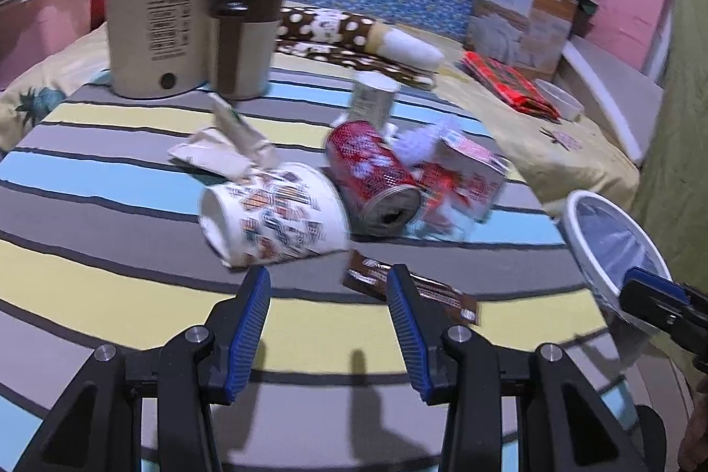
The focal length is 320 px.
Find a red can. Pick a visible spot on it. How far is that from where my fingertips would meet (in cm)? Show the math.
Where the fingertips would meet: at (330, 272), depth ≈ 13.1 cm
Red can: at (382, 193), depth ≈ 20.6 cm
Forward = object depth - fingertip depth = 20.6 - 13.1 = 7.5 cm
Right of the fingertips ≈ 3.3 cm
Down from the fingertips ≈ -3.1 cm
Straight-line distance = sqrt(forward^2 + right^2 + down^2) = sqrt(7.5^2 + 3.3^2 + (-3.1)^2) = 8.8 cm
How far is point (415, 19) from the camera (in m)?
1.355
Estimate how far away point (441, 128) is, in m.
0.327
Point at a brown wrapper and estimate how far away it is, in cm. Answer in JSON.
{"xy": [364, 274], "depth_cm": 19.2}
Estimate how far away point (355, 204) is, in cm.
22.1
